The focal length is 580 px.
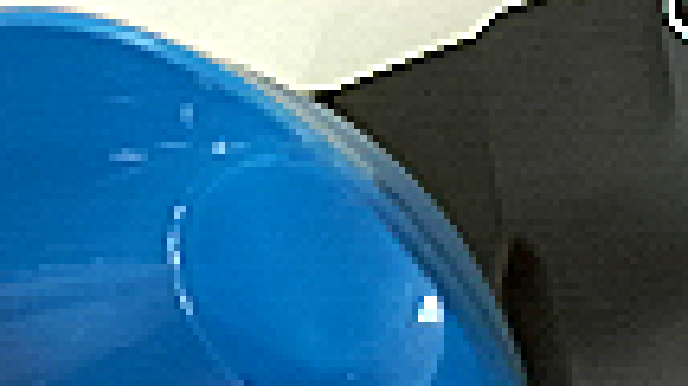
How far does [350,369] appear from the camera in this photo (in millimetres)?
174

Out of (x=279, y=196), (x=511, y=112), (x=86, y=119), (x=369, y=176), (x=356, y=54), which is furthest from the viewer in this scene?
(x=356, y=54)

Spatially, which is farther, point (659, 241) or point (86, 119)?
point (659, 241)

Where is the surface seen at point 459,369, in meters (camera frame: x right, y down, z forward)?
(0.031, 0.047, 0.149)

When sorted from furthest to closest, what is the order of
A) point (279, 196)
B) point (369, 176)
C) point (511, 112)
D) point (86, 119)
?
point (511, 112) > point (279, 196) > point (86, 119) > point (369, 176)

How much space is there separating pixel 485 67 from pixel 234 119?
0.363m

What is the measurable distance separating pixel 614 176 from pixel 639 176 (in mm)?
17

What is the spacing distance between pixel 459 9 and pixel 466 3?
0.012 meters

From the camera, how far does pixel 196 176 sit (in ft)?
0.563

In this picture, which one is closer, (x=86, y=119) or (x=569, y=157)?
(x=86, y=119)

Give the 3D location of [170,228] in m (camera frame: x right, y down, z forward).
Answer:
(-0.053, 0.011, 0.185)

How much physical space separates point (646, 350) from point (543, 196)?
0.130m

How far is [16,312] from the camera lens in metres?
0.174

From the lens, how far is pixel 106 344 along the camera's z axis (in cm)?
18.4

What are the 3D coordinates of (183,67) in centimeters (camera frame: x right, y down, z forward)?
(-2.8, -2.2, 10.6)

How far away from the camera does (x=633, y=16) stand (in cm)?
41.2

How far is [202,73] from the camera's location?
4.06 inches

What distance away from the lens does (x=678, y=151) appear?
1.254ft

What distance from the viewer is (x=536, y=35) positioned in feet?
1.478

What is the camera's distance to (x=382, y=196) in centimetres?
9.0

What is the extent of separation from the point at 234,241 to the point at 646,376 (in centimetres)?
32.0

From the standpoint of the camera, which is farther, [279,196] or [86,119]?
[279,196]

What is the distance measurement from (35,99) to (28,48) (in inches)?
0.67
